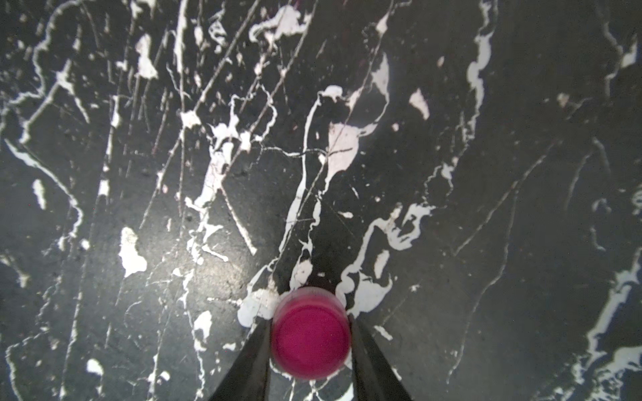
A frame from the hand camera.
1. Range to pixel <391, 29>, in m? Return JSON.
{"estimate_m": 0.086}
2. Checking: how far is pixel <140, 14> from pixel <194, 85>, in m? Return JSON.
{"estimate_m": 0.029}
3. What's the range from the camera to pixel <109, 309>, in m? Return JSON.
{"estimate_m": 0.097}
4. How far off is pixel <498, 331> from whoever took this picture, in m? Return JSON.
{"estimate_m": 0.106}
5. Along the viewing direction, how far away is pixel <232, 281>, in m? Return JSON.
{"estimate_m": 0.097}
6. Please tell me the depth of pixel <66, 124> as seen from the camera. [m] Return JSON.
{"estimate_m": 0.086}
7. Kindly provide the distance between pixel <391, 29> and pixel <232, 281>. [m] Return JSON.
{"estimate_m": 0.115}
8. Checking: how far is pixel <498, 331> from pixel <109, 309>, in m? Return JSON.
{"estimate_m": 0.176}
